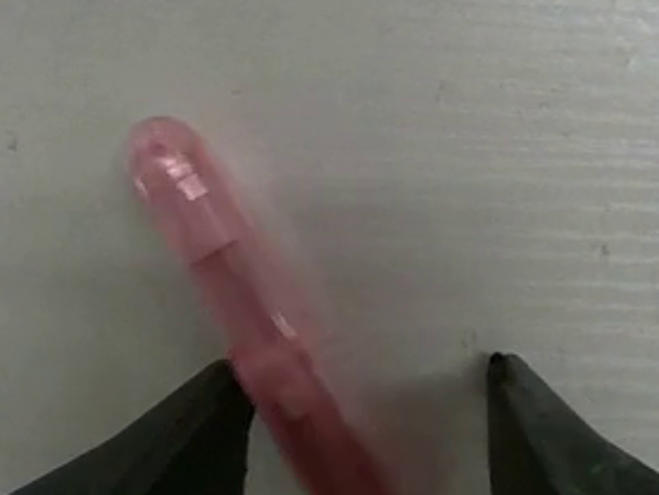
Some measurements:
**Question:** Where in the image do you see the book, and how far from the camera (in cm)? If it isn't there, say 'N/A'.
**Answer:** N/A

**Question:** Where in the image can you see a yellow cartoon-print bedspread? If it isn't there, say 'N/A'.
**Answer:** N/A

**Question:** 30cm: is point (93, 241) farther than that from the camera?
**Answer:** no

